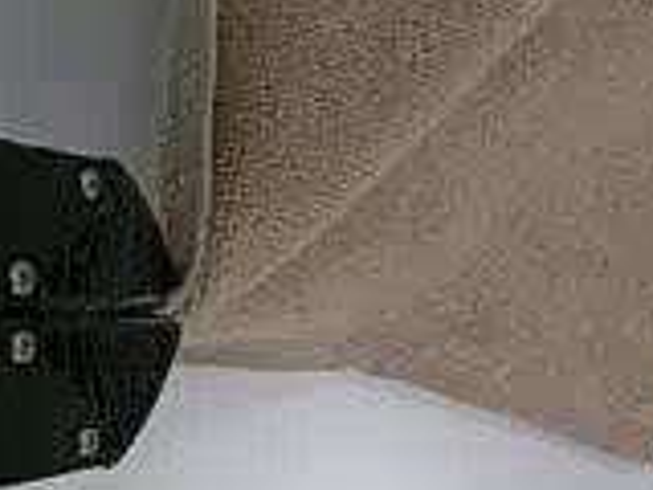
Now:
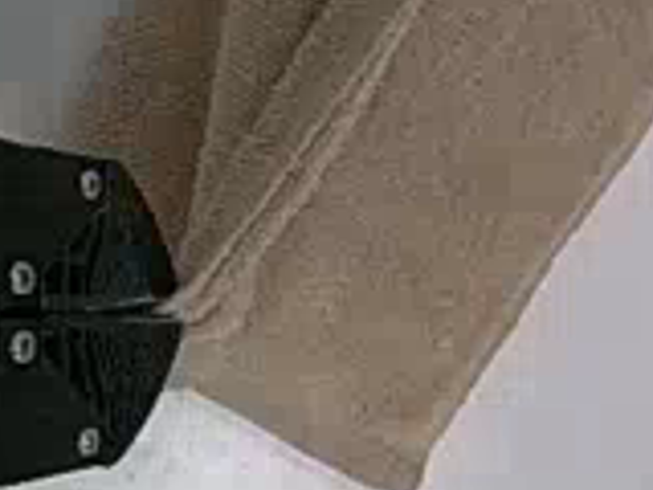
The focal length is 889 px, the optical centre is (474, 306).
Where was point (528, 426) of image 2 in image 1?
out of view
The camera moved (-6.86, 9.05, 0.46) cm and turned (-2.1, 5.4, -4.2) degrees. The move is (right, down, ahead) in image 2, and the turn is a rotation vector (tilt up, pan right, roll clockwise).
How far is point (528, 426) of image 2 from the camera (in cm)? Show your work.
Same point in image 1: out of view, so can't triangulate
Depth ≈ 39.0 cm
